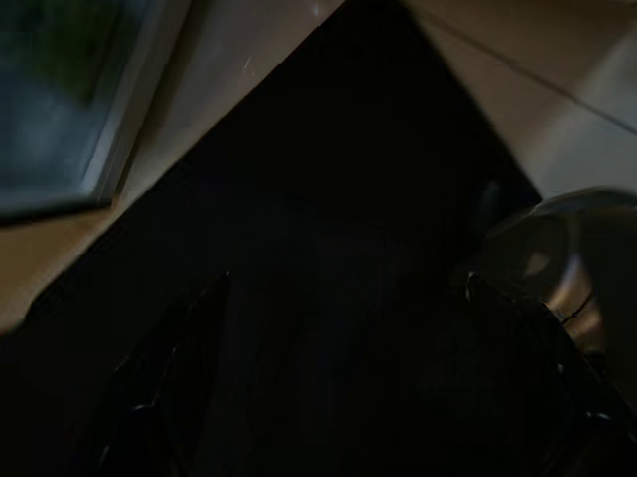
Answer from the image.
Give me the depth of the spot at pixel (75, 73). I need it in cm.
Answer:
Roughly 50.5 cm.
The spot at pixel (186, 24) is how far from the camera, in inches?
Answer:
It's about 23.4 in away.
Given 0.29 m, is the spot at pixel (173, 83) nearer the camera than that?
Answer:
no
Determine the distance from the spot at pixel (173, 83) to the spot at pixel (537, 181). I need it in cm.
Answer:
Around 55.9 cm, point to point.
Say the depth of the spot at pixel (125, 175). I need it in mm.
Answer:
I'd say 658 mm.
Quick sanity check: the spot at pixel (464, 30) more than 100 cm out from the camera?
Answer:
no
